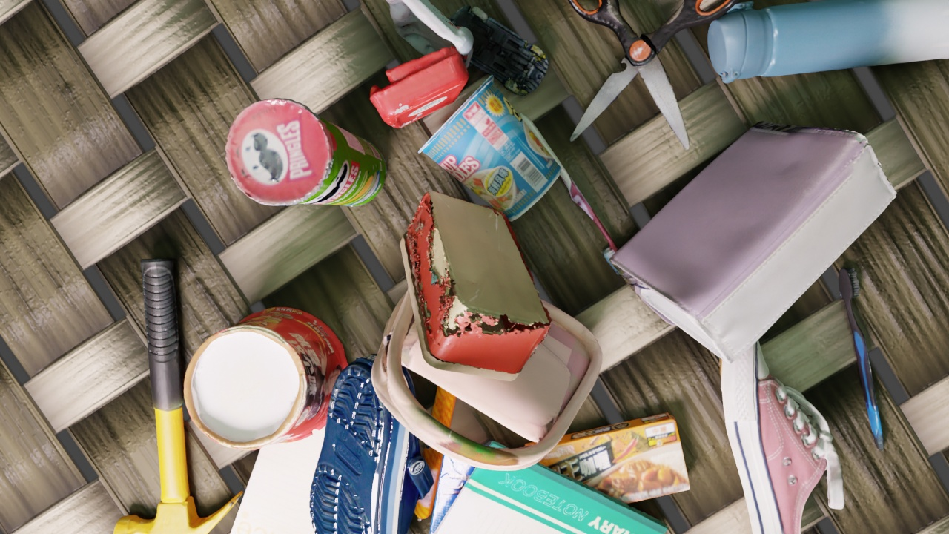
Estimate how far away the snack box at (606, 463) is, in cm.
68.4
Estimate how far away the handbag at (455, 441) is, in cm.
57.5
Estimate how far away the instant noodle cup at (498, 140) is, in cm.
63.4
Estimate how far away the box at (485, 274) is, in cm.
56.0
